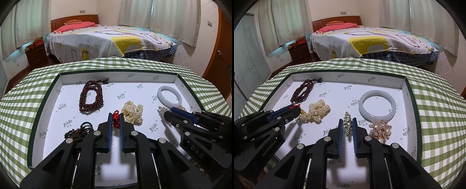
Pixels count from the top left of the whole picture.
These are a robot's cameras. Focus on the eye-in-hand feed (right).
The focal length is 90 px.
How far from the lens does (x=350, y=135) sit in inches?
5.02

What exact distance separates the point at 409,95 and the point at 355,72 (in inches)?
4.81

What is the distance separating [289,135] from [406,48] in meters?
0.74

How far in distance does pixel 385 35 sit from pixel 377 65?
0.35 meters

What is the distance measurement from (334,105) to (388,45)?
1.445ft

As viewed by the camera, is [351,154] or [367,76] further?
[367,76]

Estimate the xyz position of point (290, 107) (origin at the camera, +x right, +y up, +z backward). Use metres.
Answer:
(-0.102, -0.013, -0.134)

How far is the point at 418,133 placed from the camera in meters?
0.08

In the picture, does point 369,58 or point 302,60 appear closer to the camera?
point 369,58

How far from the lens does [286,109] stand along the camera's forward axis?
12.5 centimetres

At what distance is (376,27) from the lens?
1280 millimetres

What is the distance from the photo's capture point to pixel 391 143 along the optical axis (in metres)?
0.11

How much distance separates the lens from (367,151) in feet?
0.20

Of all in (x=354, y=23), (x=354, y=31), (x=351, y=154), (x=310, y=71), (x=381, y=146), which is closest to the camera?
(x=381, y=146)

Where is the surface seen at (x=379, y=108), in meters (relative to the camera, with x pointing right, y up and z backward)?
(0.057, -0.016, -0.152)

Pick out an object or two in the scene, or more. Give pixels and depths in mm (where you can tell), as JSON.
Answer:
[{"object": "gold pearl brooch", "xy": [381, 130], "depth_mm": 112}, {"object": "shallow white box tray", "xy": [406, 93], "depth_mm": 147}, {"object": "white jade bangle", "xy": [377, 105]}, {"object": "rhinestone brooch", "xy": [347, 123], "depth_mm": 126}, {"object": "dark red bead necklace", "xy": [302, 90]}]

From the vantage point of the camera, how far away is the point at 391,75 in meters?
0.17

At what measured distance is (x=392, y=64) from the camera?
0.995 feet
